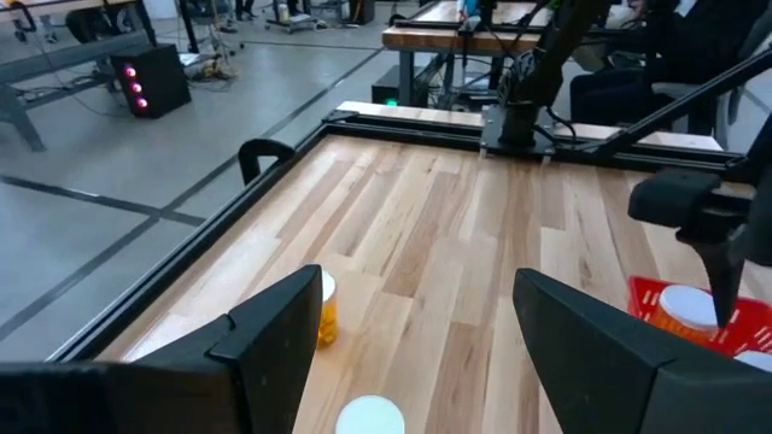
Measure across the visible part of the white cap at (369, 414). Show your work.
Real size ≈ 4.1 cm
Endpoints: (339, 414), (401, 414)
Size in pixels = 401 - 339 = 62 px
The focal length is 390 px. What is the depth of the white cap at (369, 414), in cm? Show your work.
Depth = focal length × real size / size in pixels = 390 × 4.1 / 62 = 25.8 cm
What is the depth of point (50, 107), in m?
3.258
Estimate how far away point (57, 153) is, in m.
2.612
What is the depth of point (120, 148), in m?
2.675
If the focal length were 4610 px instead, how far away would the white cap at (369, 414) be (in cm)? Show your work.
Depth = focal length × real size / size in pixels = 4610 × 4.1 / 62 = 304.9 cm
